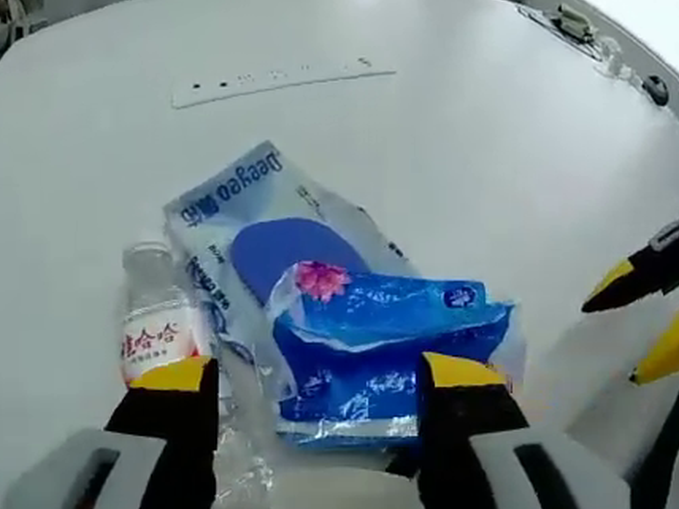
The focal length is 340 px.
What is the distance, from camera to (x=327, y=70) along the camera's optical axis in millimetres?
381

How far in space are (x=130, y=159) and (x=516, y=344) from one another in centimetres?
34.0

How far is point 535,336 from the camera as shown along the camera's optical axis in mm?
228

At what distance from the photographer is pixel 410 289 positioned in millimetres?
215

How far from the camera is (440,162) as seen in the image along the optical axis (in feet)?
1.030

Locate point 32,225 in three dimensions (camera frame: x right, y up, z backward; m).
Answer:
(-0.275, 0.015, -0.207)

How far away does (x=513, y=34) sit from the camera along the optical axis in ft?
2.171

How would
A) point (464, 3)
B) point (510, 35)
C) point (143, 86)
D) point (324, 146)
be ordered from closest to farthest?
point (324, 146)
point (143, 86)
point (510, 35)
point (464, 3)

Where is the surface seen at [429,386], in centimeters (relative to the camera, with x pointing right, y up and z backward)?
(2.7, -4.0, -9.4)

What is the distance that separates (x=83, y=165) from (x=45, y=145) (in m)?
0.089

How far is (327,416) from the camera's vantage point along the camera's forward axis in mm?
157

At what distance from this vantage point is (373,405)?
16.2 centimetres

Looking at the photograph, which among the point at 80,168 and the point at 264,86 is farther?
the point at 264,86

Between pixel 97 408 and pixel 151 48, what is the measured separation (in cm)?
49.0

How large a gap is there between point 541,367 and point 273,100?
36.1 cm

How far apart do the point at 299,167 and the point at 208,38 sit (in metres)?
0.340

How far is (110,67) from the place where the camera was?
0.346m

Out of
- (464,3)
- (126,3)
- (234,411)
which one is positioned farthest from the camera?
(464,3)

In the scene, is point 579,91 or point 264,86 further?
point 579,91

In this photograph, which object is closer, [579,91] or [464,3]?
[579,91]

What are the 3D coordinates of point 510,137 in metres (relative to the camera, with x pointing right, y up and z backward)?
(0.217, 0.140, -0.364)

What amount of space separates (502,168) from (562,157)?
0.136 m

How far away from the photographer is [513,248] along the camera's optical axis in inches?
10.67
